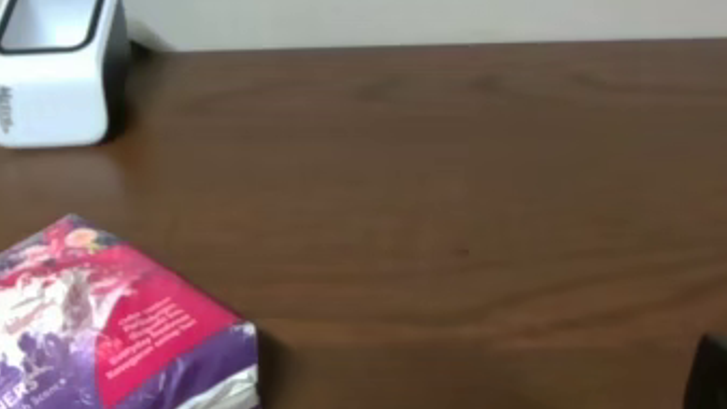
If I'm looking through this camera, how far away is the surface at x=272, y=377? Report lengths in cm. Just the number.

31.0

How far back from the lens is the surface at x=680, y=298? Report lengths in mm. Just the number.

350

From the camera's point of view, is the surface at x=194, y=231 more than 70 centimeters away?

no

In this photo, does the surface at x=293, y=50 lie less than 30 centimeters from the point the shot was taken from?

no

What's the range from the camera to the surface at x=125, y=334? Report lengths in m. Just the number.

0.246

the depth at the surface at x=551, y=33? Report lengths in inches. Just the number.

23.5

